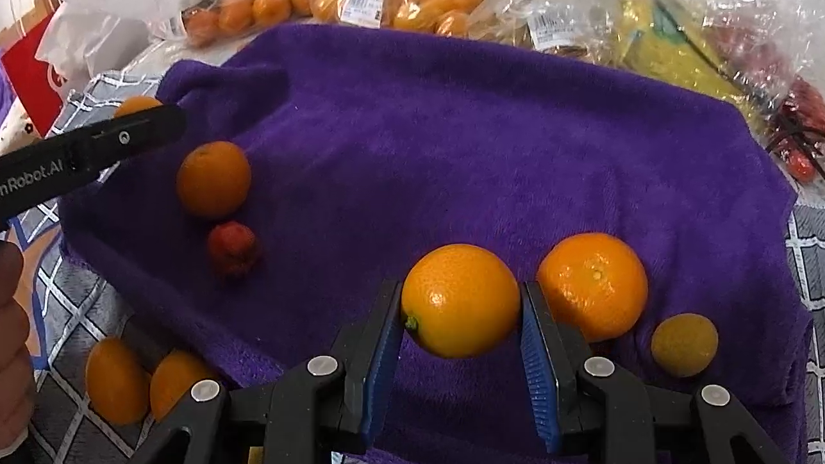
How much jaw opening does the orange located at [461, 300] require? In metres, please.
0.03 m
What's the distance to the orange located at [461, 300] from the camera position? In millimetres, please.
101 mm
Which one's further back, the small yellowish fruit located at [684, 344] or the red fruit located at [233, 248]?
the red fruit
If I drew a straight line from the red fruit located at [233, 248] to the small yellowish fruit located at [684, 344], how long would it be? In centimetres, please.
18 cm
